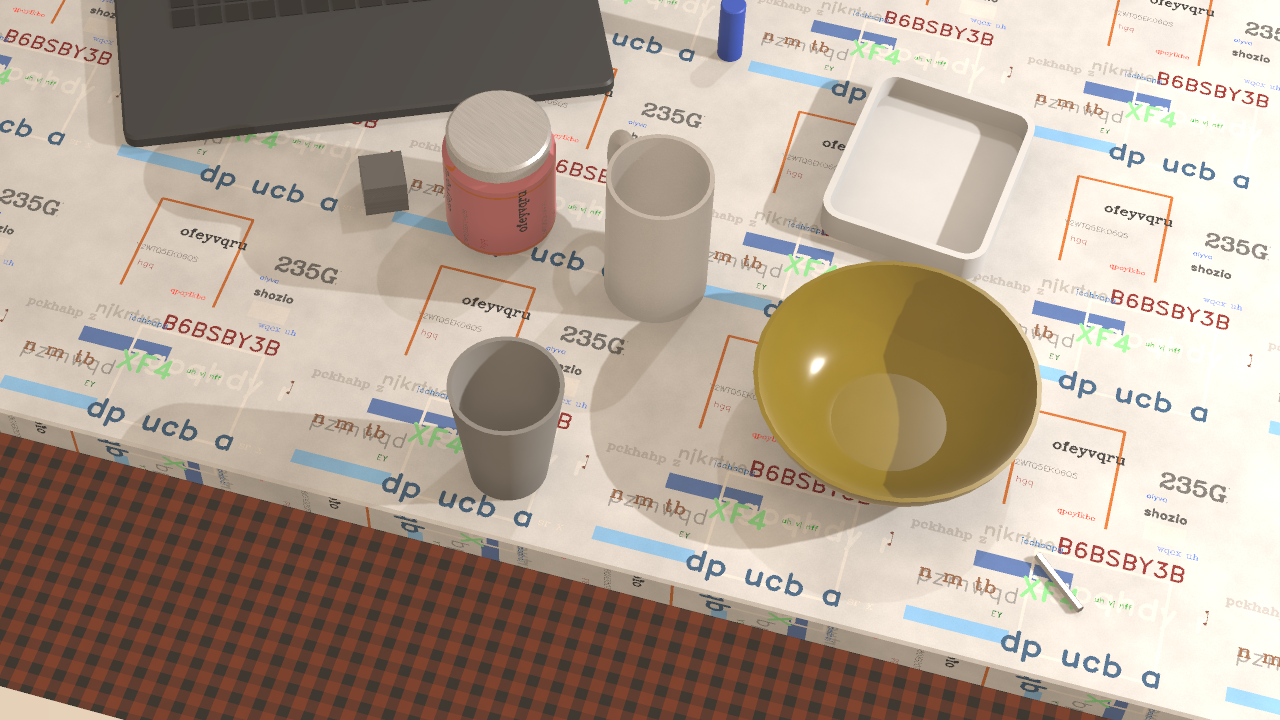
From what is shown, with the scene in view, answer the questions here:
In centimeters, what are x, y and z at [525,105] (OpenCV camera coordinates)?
(-7.5, -16.7, 162.8)

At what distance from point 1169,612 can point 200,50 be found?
0.770 m

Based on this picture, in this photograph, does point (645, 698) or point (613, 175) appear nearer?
point (613, 175)

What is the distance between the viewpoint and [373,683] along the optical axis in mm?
2240

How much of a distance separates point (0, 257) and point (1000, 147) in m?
0.688

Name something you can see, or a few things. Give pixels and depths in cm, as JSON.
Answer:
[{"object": "mug", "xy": [650, 247], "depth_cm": 158.0}]

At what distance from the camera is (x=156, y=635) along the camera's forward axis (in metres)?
2.262

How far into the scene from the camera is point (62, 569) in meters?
2.297

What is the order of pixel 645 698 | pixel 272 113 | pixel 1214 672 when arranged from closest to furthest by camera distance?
pixel 1214 672 → pixel 272 113 → pixel 645 698

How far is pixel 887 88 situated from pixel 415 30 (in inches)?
13.28

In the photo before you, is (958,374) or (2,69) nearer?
(958,374)

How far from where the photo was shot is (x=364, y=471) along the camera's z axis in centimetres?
158.0

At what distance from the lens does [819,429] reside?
159.9 centimetres

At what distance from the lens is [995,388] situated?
63.00 inches

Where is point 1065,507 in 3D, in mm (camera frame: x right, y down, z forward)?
(270, 94, 1578)

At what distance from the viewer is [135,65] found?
1746mm

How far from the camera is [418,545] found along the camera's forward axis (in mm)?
2320

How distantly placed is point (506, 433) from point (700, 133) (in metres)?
0.346
